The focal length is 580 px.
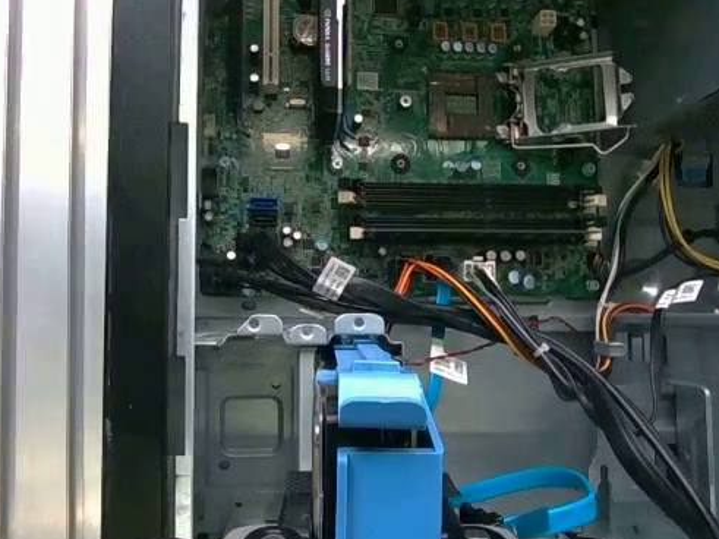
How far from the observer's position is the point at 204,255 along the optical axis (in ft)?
1.075

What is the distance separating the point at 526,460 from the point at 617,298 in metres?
0.116

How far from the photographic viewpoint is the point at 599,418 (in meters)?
0.275

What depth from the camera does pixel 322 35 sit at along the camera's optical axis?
0.925 ft

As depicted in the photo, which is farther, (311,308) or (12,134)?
(12,134)

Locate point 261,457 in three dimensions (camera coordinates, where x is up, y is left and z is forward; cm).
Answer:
(-11.3, 5.9, 34.3)

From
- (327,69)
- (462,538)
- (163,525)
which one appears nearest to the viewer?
(462,538)

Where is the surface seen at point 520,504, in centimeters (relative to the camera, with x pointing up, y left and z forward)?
(-14.7, -10.0, 36.5)

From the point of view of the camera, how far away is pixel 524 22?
1.212ft

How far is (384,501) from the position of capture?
0.107 meters

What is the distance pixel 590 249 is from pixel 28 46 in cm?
37.1

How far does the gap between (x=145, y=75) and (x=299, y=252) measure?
168 mm

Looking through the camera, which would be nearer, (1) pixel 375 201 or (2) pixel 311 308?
(2) pixel 311 308

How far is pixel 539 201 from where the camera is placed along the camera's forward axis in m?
0.354

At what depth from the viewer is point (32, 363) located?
33.6 centimetres

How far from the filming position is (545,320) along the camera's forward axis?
0.361 meters

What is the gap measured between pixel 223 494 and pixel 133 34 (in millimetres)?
260

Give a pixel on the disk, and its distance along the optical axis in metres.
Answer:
(382, 488), 0.107 metres
